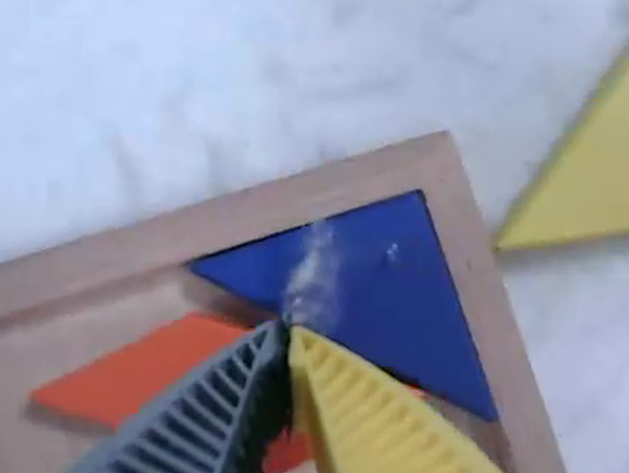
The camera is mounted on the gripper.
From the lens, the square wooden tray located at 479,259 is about 11.8 cm away.
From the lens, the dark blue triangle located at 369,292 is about 11.6 cm away.
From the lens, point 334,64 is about 12.3 cm away.
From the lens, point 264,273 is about 11.6 cm away.
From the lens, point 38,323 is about 12.0 cm away.
